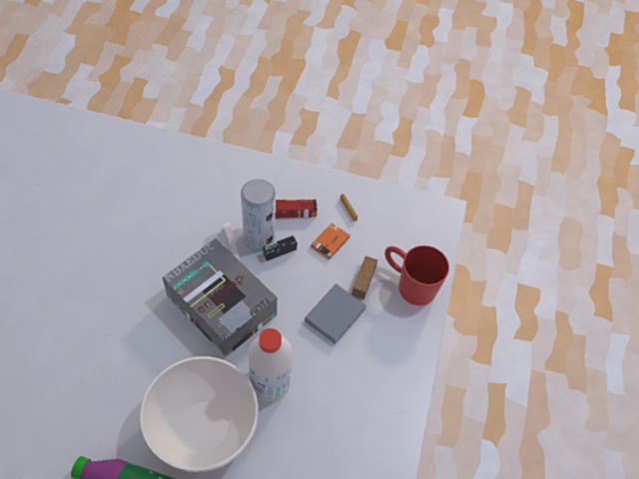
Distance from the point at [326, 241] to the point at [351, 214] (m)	0.071
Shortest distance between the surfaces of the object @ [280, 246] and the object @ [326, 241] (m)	0.024
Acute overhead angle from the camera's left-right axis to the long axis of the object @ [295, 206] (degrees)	4
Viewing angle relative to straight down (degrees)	32
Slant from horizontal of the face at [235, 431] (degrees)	42
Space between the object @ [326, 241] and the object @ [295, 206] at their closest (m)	0.029
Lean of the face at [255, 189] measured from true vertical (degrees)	90
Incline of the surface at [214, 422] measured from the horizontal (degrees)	0
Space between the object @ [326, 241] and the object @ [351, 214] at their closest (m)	0.030
